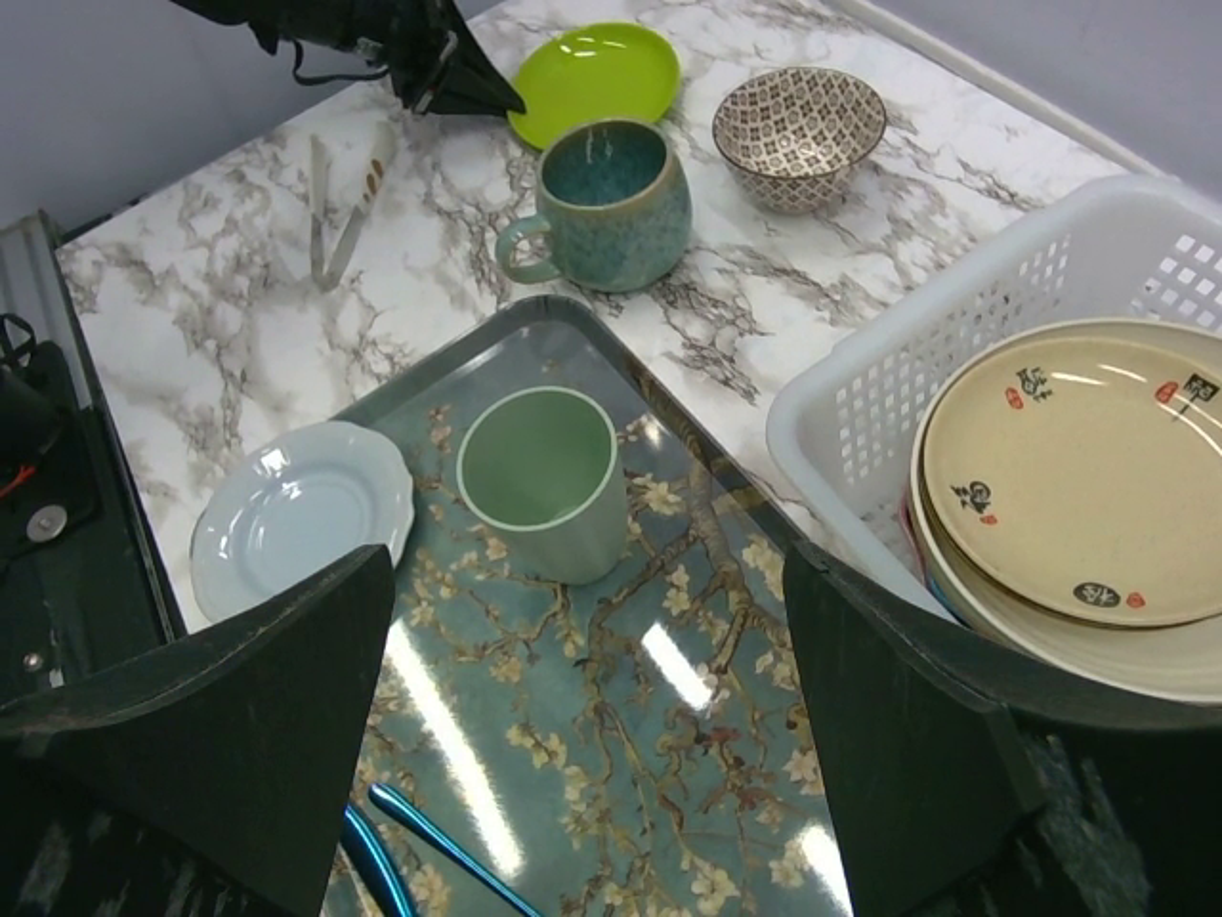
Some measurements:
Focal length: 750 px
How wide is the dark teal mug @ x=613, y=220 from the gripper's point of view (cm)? 10.4cm
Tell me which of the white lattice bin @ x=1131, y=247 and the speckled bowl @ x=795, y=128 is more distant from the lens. the speckled bowl
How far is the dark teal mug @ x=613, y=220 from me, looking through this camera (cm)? 47.5cm
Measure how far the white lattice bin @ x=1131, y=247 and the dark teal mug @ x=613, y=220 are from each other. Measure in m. 0.291m
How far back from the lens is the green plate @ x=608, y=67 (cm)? 67.0cm
